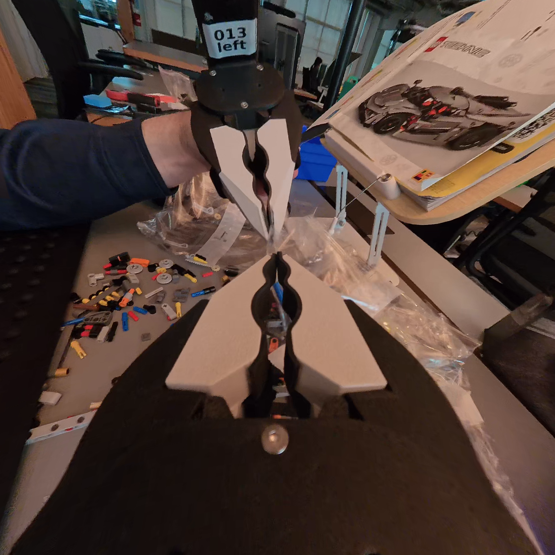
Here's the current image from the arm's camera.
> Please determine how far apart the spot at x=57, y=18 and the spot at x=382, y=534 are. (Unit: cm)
201.0 cm.
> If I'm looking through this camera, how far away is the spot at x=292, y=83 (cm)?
151.3 cm.
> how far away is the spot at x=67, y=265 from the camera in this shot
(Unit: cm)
28.3 cm.
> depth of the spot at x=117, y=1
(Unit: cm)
323.5 cm.
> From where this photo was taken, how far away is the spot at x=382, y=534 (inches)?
1.5 in.
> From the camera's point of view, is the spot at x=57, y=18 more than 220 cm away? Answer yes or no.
No.
